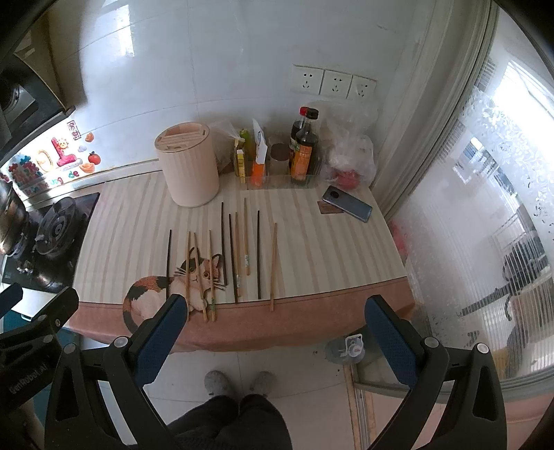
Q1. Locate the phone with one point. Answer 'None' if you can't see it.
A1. [347, 204]

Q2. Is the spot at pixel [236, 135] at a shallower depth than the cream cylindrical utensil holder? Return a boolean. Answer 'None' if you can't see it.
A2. False

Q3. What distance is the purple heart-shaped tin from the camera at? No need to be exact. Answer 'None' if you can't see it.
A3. None

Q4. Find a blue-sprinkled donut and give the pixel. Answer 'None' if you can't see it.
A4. None

